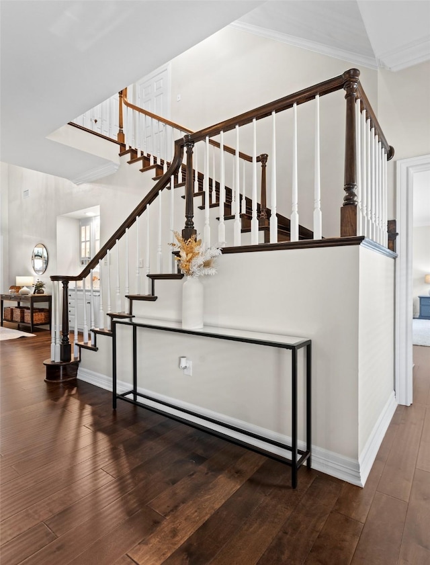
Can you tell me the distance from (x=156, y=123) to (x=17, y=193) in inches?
193

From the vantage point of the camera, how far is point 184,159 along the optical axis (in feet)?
14.8

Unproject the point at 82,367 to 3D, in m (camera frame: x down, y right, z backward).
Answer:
(0.95, -1.48, -3.60)

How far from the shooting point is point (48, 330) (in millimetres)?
6965

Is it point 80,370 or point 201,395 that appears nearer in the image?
point 201,395

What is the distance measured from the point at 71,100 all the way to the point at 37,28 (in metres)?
0.97

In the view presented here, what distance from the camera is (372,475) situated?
1.83 m

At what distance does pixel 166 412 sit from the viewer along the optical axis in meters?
2.56

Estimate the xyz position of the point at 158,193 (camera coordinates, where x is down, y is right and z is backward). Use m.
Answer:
(-0.84, -0.54, -3.05)

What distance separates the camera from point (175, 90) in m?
5.65

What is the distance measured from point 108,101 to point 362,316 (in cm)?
520

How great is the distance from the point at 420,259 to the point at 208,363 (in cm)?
920

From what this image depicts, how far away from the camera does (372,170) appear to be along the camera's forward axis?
7.67ft

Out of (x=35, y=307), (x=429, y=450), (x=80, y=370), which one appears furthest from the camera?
(x=35, y=307)

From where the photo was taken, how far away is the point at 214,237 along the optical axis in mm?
3332

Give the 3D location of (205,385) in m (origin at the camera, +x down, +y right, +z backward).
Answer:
(0.77, -0.07, -2.40)

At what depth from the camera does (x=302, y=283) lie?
196cm

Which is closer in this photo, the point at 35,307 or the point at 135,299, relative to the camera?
the point at 135,299

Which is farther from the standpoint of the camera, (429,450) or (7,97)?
(7,97)

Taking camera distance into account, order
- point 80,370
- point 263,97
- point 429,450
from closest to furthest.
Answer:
point 429,450, point 80,370, point 263,97

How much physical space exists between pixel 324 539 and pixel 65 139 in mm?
4963

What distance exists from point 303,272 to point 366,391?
803 mm

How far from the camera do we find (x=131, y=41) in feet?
7.77
